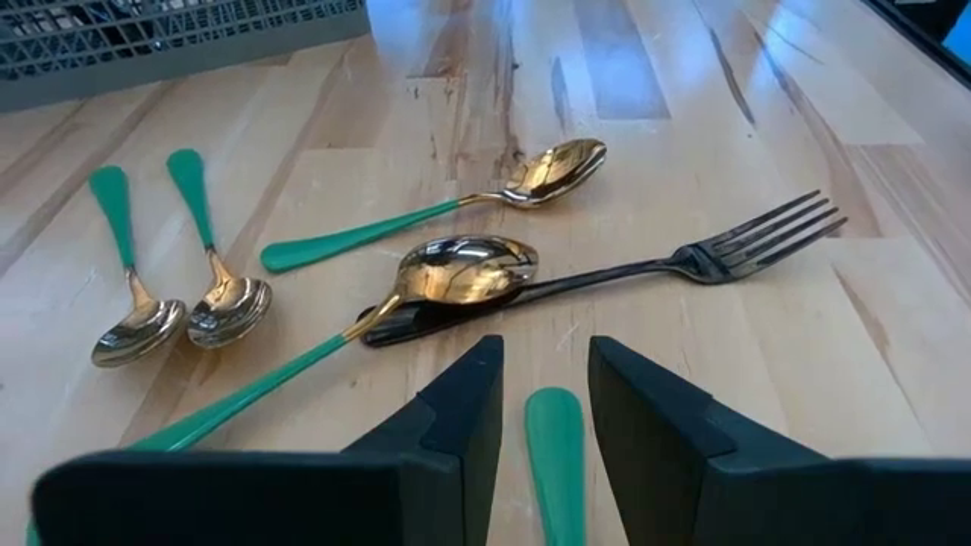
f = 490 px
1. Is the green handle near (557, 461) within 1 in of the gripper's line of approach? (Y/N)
N
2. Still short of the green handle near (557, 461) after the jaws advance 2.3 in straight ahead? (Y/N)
N
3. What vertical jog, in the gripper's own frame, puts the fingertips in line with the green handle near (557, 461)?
2.2 in down
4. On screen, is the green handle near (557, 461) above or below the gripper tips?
below
